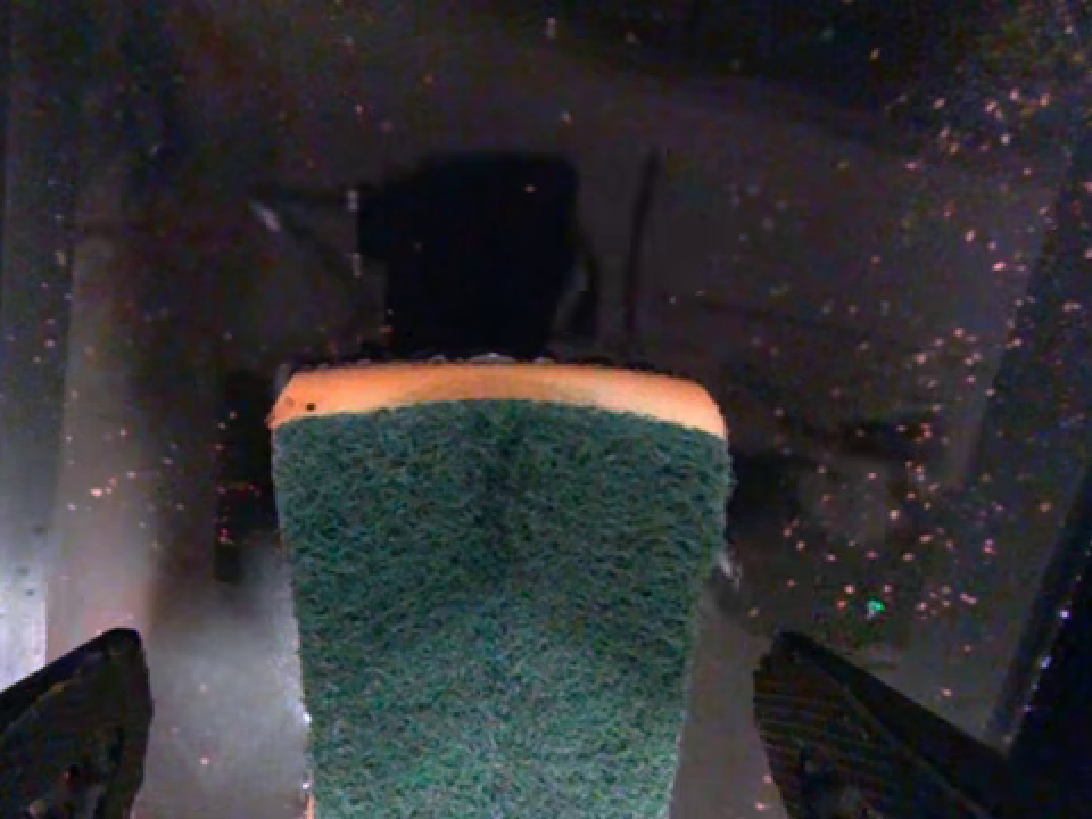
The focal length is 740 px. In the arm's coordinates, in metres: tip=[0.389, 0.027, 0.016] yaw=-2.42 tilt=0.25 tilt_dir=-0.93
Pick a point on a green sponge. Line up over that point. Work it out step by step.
Green sponge: at (506, 572)
Going straight down, the gripper lands at: (445, 672)
Offset right in the picture ≈ 0.008 m
Offset up in the picture ≈ 0.015 m
Picture right, in the arm's axes = (cos(yaw), sin(yaw)) = (cos(-2.42), sin(-2.42)) = (-0.751, -0.661)
Picture up, in the arm's axes = (-sin(yaw), cos(yaw)) = (0.661, -0.751)
Move = offset right * picture right + offset up * picture up = 0.008 * (-0.751, -0.661) + 0.015 * (0.661, -0.751) = (0.004, -0.017) m
Goal = tip + move = (0.389, 0.027) + (0.004, -0.017) = (0.393, 0.010) m
Distance to move = sqrt(0.004^2 + (-0.017)^2) = 0.017 m
Lined up before moving (within 0.02 m)? 0.017 < 0.02, so yes
